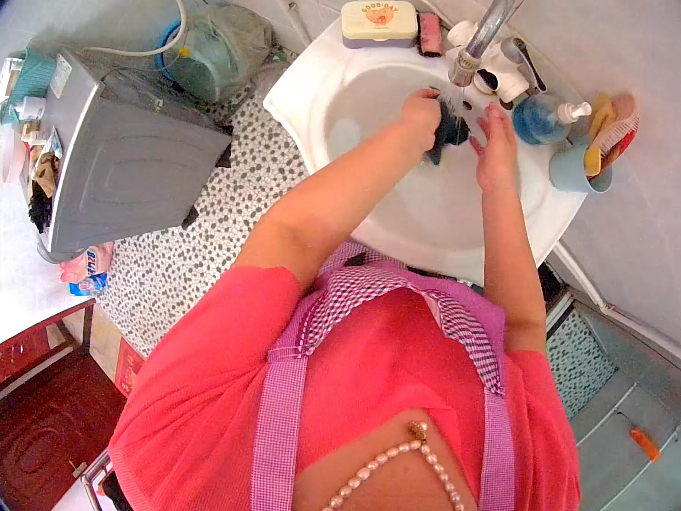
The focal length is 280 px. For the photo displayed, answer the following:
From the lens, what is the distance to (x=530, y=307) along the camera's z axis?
297 millimetres

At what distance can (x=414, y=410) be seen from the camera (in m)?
0.173

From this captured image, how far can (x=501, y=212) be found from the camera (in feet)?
1.083

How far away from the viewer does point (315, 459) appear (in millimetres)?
139

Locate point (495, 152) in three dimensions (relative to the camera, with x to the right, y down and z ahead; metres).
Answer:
(0.212, -0.142, 0.330)

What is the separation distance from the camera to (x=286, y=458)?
0.130 metres

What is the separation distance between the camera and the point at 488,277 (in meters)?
0.356

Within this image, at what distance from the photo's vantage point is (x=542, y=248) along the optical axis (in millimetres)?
453

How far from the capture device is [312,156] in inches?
18.96

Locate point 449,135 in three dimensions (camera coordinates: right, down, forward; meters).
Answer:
(0.201, -0.224, 0.467)

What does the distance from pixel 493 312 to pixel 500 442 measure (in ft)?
0.535

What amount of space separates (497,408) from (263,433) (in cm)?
17.2

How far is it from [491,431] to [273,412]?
155mm

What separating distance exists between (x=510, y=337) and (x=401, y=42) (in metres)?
0.511

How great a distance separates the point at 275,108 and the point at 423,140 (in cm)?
29.2

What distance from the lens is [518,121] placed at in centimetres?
38.5

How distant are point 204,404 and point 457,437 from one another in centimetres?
17.3

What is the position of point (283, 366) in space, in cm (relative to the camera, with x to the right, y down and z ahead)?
(-3.9, 7.4, 17.6)
